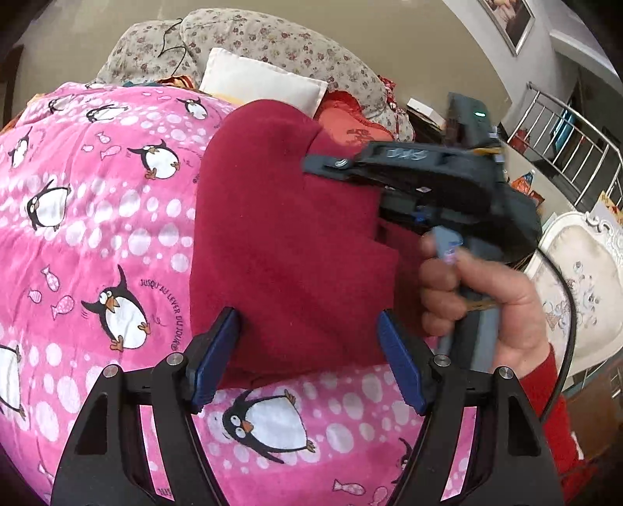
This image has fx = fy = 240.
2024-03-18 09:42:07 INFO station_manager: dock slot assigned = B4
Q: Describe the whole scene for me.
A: This is a bedroom seen at a tilt, with a bed covered in a pink sheet printed with penguins, fish and white dots. A person's hand holds a black and grey device next to a piece of dark red fabric, while two black gripper fingers with blue pads reach in from the bottom. Behind the bed are a flower-patterned headboard, a framed picture on the wall and a metal railing.
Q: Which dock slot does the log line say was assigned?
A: The assigned dock slot is B4.
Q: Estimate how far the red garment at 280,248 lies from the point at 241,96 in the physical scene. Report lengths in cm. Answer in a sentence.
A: I'd say 64.1cm.
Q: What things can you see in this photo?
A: There is a bed with pink penguin bedding, a white pillow, a flowery headboard, folded red cloth, a hand holding a black and grey device, a metal railing and a pale ornate chair back.
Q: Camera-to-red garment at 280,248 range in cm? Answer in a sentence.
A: The depth is 12.3cm.
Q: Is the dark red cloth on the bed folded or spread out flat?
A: Folded
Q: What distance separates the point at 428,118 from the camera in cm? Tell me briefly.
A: Close to 109.7cm.
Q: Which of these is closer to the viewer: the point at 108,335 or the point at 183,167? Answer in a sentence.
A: The point at 108,335 is closest.
